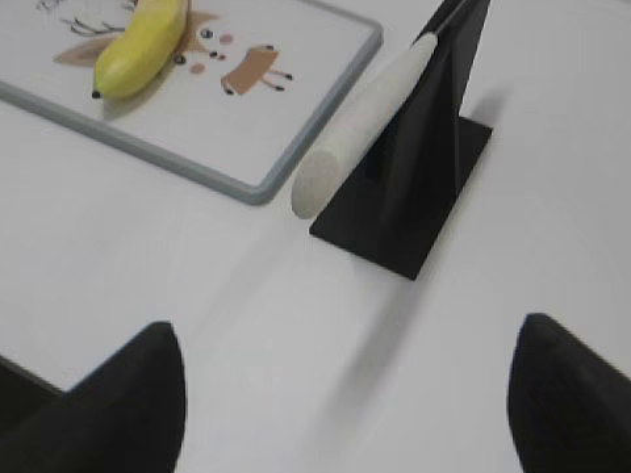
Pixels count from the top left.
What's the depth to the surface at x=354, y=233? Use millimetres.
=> Somewhere near 400mm.
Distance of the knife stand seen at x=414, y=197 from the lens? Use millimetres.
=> Maybe 439mm.
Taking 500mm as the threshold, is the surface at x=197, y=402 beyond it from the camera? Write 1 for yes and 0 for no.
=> 0
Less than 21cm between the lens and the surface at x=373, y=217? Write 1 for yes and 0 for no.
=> 0
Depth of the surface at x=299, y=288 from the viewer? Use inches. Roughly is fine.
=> Depth: 16in.
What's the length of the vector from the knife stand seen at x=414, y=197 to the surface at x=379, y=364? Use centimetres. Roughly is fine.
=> Looks like 13cm.
